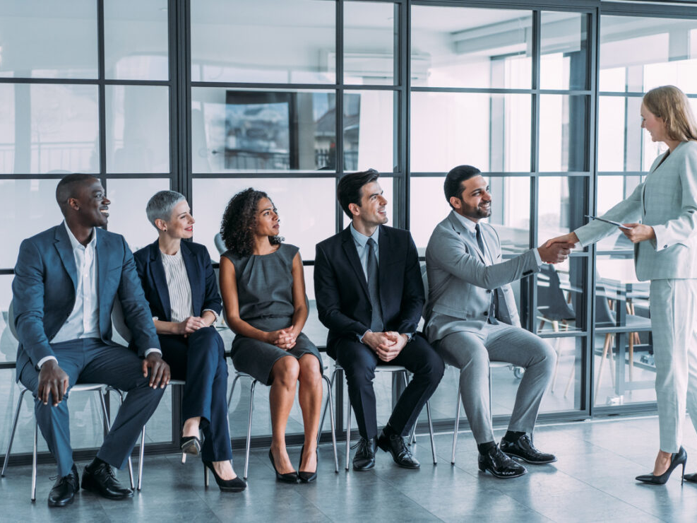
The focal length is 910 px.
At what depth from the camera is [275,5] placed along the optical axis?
450 cm

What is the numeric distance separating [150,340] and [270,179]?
3.50 feet

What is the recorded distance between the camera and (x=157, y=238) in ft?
14.4

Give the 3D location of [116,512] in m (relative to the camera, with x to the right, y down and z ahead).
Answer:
(-0.93, 1.00, 3.65)

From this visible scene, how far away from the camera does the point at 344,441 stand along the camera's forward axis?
15.7ft

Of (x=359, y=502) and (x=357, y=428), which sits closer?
(x=359, y=502)

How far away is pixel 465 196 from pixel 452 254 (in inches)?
12.4

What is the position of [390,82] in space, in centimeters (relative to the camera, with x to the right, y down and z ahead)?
(22, -93, 470)

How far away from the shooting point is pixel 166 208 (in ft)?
13.7

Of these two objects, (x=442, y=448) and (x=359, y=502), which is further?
(x=442, y=448)

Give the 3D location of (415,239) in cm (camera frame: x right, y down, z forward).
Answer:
(36, -12, 480)

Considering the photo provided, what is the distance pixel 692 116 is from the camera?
3.87 metres

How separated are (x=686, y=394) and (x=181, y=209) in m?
2.42

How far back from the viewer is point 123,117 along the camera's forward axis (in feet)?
14.2

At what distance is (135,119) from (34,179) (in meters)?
0.54

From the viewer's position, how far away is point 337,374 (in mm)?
4743

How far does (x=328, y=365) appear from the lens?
4.71 m

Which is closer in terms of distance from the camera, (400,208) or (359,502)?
(359,502)

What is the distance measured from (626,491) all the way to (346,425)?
138 centimetres

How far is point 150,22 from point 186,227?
1.01m

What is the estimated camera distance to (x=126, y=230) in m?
4.36
